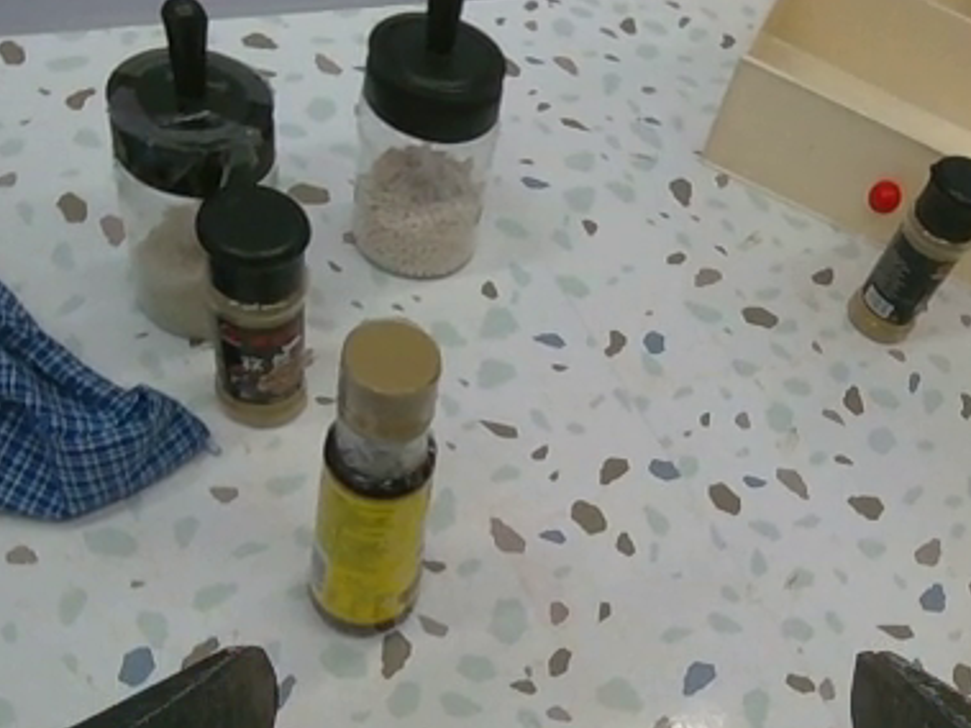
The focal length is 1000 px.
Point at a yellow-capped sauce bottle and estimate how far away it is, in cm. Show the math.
Position in the image: (380, 442)
Edges: (324, 470), (431, 481)
Span in pixels = sqrt((431 - 324)**2 + (481 - 470)**2) = 108 px
Physical span ~ 3.4 cm
Depth = focal length * physical span / span in pixels = 1000 * 3.4 / 108 = 31.5 cm
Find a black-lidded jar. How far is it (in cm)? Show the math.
Position in the image: (962, 198)
Edges: (898, 229), (949, 268)
Span in pixels = sqrt((949 - 898)**2 + (268 - 229)**2) = 64 px
Physical span ~ 3.4 cm
Depth = focal length * physical span / span in pixels = 1000 * 3.4 / 64 = 53.1 cm
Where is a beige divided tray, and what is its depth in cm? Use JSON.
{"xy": [874, 75], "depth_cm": 70.8}
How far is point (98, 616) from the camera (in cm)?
37.9
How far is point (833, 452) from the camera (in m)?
0.523
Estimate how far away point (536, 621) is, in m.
0.427
